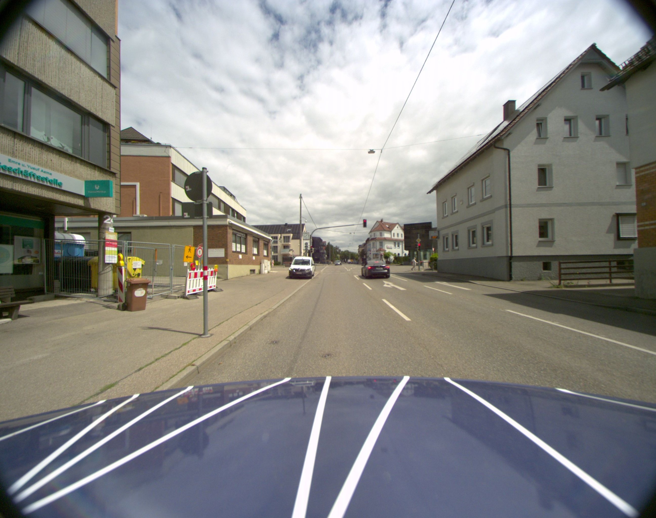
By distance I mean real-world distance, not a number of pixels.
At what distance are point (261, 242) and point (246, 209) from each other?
855 inches

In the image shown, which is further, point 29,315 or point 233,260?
point 233,260

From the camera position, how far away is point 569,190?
13.2m

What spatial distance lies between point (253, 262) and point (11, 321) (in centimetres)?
1649

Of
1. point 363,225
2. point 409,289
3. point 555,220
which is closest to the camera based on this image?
point 409,289

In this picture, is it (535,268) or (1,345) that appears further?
(535,268)

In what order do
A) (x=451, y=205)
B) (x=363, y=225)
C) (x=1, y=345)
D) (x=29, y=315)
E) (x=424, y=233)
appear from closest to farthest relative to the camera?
(x=1, y=345) < (x=29, y=315) < (x=451, y=205) < (x=363, y=225) < (x=424, y=233)

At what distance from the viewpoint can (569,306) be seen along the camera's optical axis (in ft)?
24.4

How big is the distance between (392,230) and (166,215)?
60520 millimetres

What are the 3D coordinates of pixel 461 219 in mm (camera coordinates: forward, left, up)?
(18112, -10421, 3326)

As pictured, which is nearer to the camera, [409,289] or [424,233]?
[409,289]

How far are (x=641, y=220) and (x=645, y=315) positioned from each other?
371 centimetres

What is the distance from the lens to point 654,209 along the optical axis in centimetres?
719

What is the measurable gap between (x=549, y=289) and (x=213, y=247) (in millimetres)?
19344

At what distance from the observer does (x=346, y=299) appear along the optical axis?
30.8 feet

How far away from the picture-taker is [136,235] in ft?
54.4

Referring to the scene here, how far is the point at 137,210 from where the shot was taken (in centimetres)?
1939

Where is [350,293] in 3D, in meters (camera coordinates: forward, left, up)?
(11.05, -1.02, -1.52)

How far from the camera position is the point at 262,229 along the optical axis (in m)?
71.0

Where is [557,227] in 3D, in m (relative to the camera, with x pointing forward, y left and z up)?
(13.14, -13.04, 1.97)

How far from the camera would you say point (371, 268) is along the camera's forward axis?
680 inches

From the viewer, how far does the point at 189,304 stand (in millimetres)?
8516

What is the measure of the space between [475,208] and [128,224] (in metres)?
24.8
